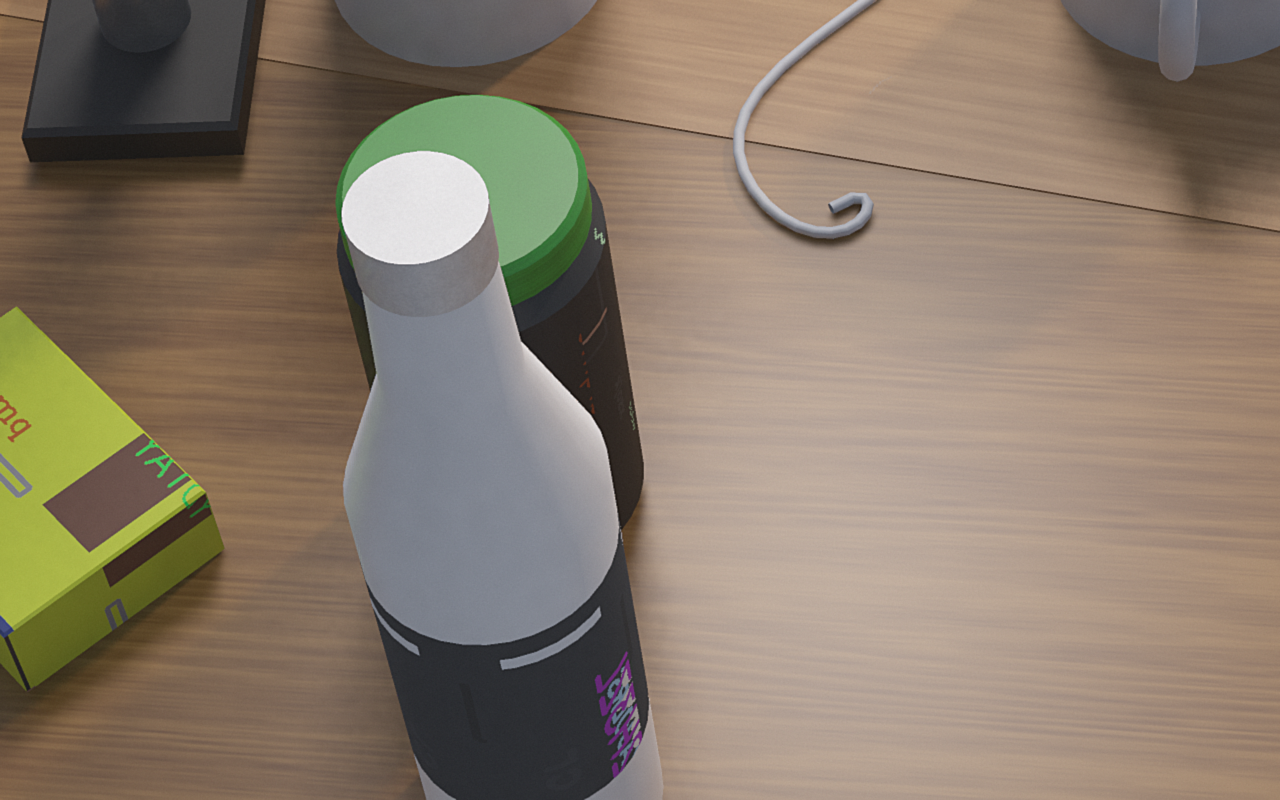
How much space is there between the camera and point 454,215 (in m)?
0.70

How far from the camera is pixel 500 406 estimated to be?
2.405ft

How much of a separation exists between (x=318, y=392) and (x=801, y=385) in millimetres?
136

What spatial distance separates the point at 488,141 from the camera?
84.7 cm

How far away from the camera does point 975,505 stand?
0.92 metres

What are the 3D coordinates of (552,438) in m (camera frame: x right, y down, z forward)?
(-0.019, 0.008, 0.748)

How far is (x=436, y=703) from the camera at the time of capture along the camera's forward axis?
2.624ft

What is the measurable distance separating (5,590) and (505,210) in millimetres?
178

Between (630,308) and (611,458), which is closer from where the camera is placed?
(611,458)

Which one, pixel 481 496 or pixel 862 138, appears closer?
pixel 481 496

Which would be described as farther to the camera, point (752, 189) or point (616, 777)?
point (752, 189)

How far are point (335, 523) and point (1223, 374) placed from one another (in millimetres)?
246

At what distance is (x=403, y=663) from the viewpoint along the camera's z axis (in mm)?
796

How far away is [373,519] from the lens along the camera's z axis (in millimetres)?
757

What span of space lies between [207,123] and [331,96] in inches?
1.68

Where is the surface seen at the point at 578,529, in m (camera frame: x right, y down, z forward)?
(-0.014, 0.029, 0.759)

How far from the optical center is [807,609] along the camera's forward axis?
90.8 cm
